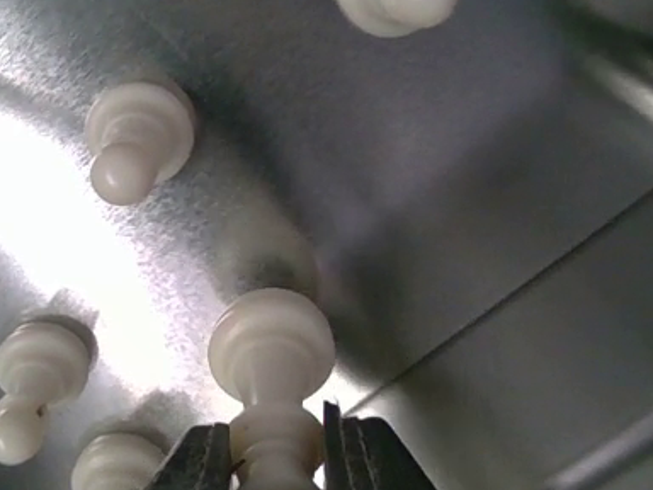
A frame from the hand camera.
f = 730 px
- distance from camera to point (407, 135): 11.7 cm.
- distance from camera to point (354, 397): 13.7 cm.
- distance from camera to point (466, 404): 12.5 cm.
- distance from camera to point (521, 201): 12.4 cm.
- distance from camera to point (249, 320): 11.6 cm.
